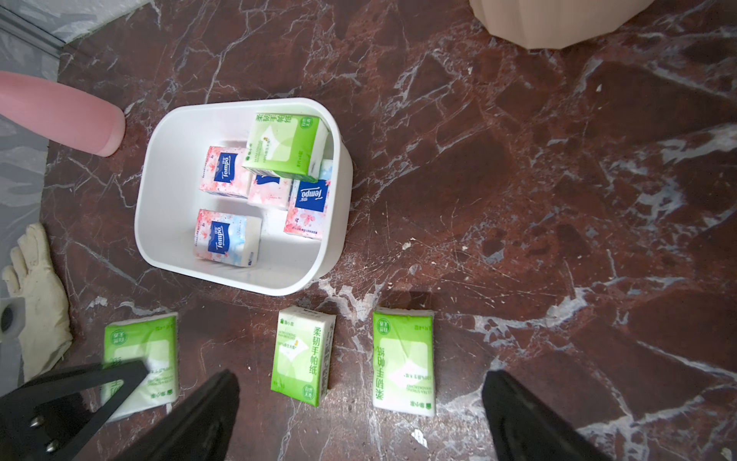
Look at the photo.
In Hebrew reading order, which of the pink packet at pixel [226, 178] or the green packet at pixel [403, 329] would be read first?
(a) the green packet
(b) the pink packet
a
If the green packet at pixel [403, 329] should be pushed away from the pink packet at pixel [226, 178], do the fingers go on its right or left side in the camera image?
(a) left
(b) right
a
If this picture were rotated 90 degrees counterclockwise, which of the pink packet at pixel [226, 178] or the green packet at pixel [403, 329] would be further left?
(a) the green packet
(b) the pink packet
b
